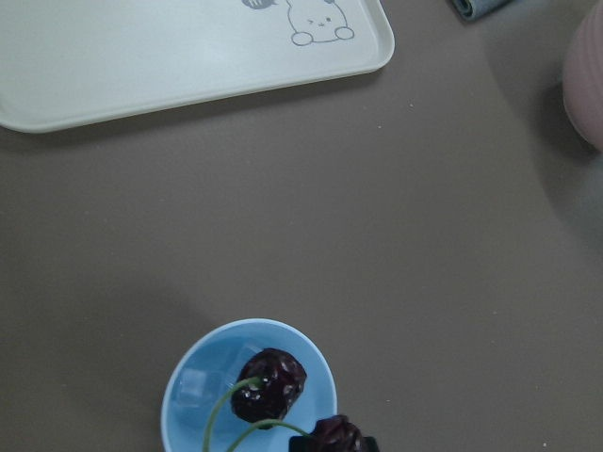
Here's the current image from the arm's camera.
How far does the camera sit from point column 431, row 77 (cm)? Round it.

39 cm from the camera.

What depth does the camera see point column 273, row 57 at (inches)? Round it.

About 13 in.

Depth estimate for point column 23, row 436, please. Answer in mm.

Estimated at 219 mm.

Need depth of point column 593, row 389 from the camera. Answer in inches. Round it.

About 15 in.

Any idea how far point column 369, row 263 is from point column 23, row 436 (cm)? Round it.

They're about 23 cm apart.

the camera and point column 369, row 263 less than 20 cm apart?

nope

